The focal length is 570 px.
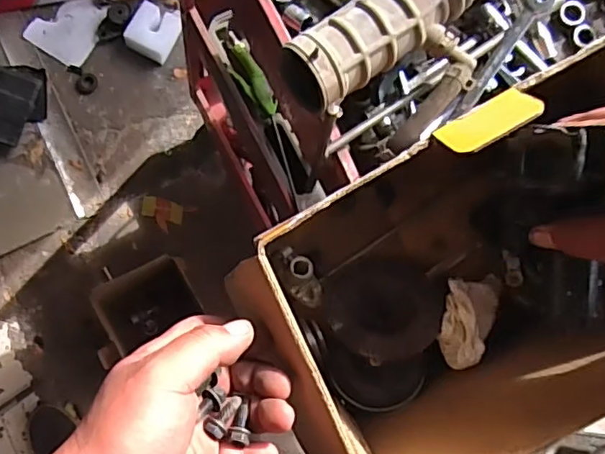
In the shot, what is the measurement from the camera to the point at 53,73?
1338mm

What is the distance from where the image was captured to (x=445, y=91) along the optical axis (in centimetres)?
55.7

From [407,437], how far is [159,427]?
22.6cm

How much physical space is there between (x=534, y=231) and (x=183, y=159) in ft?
3.546

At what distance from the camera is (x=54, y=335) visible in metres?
1.229

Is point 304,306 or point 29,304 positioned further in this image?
point 29,304

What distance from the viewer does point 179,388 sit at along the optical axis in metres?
0.285

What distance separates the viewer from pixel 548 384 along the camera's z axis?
410mm

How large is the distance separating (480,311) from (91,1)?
127.0cm

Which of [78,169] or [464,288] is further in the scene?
[78,169]

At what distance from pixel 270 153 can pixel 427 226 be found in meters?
0.396

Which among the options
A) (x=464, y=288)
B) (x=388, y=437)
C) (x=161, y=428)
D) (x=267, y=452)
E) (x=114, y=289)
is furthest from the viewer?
(x=114, y=289)

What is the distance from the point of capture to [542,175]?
34.2 cm

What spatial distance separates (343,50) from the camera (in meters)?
0.510

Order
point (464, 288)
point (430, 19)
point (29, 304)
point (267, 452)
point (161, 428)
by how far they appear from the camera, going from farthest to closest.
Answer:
point (29, 304), point (430, 19), point (464, 288), point (267, 452), point (161, 428)

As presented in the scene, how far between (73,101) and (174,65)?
0.264 m

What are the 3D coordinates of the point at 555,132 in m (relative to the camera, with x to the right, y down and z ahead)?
(0.132, -0.049, 0.331)

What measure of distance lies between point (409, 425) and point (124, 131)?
1.112 meters

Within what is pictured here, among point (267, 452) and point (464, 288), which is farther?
point (464, 288)

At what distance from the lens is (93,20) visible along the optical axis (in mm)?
1371

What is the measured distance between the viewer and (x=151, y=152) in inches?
53.32

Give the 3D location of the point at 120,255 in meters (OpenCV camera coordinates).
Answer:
(-0.427, 0.066, 1.291)

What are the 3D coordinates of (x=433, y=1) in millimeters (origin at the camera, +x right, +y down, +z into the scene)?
(110, -196, 532)
